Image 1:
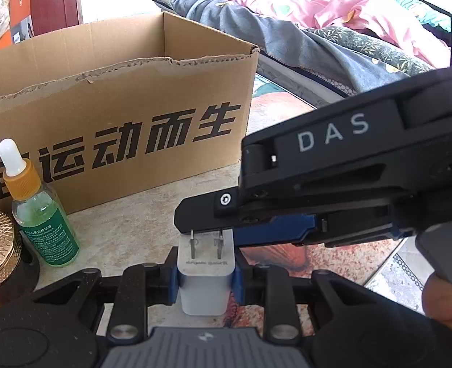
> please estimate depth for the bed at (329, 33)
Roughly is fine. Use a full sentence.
The camera is separated from the bed at (329, 33) by 46 cm.
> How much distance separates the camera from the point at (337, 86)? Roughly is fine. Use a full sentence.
The distance between the lens and the point at (337, 86) is 40 cm.
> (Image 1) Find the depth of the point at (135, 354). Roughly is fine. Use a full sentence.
In camera coordinates, the point at (135, 354) has a depth of 5 cm.
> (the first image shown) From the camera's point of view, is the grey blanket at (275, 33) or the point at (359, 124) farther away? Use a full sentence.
As for the point at (359, 124) and the grey blanket at (275, 33), the farther away is the grey blanket at (275, 33).
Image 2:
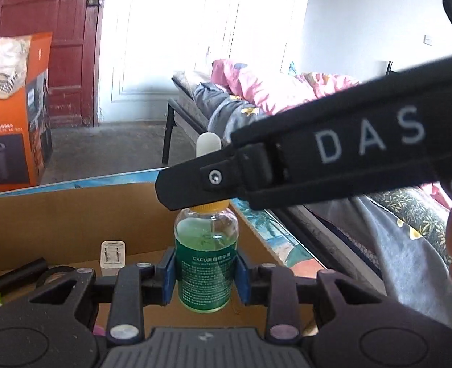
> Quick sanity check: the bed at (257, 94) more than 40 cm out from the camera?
Yes
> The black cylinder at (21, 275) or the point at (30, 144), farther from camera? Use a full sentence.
Of the black cylinder at (21, 275) and the point at (30, 144), the more remote from the camera is the point at (30, 144).
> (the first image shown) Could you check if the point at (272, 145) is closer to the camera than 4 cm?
No
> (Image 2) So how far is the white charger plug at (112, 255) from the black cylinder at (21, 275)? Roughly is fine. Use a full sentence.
The distance from the white charger plug at (112, 255) to the black cylinder at (21, 275) is 12 cm.
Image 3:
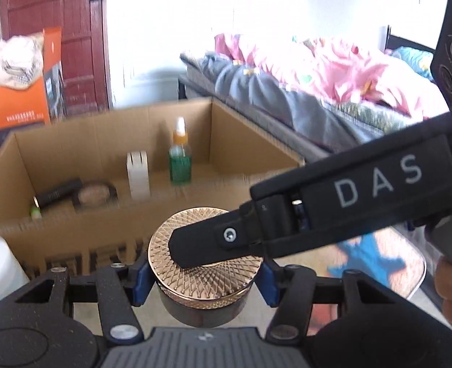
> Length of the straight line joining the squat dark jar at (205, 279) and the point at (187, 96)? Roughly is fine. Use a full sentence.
The distance of the squat dark jar at (205, 279) from the point at (187, 96) is about 146 cm.
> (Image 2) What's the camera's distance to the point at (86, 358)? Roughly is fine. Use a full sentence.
The camera is separated from the point at (86, 358) by 4 cm.
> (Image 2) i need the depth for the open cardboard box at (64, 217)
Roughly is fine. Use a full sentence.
The open cardboard box at (64, 217) appears at a camera distance of 27 cm.
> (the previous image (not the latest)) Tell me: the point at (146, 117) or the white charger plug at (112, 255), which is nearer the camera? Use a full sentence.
Comparing the point at (146, 117) and the white charger plug at (112, 255), the smaller distance from the camera belongs to the white charger plug at (112, 255).
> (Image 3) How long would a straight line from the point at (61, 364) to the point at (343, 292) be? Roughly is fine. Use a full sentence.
Measured in 3D, the distance from the point at (61, 364) to the point at (343, 292) is 9 cm.
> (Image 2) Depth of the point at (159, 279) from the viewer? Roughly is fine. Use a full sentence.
Relative to the camera, the point at (159, 279) sits at a depth of 10 cm.
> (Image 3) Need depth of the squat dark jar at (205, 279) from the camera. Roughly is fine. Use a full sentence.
The squat dark jar at (205, 279) lies at roughly 11 cm from the camera.
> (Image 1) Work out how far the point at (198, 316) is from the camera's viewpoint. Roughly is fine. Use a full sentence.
The range from the camera to the point at (198, 316) is 15 cm.
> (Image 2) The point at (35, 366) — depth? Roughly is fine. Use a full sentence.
The point at (35, 366) appears at a camera distance of 4 cm.
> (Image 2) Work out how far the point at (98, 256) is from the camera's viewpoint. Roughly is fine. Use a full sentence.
As far as I can tell, the point at (98, 256) is 31 cm from the camera.
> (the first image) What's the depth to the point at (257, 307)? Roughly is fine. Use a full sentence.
The point at (257, 307) has a depth from the camera of 16 cm.
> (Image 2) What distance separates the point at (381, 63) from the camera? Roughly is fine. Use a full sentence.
Relative to the camera, the point at (381, 63) sits at a depth of 208 cm.
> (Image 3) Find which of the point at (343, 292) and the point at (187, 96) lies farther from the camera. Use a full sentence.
Between the point at (343, 292) and the point at (187, 96), the greater distance from the camera belongs to the point at (187, 96).
